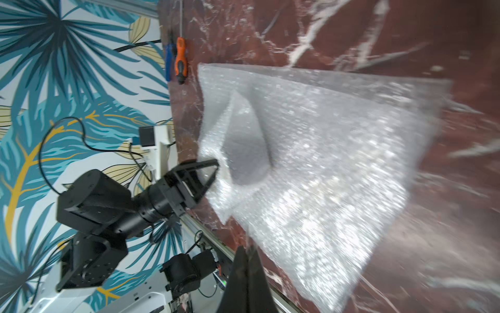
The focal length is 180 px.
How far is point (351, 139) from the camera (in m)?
0.205
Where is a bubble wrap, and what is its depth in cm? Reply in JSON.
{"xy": [318, 140], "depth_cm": 23.7}
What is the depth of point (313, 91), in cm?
23.1
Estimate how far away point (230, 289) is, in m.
0.066
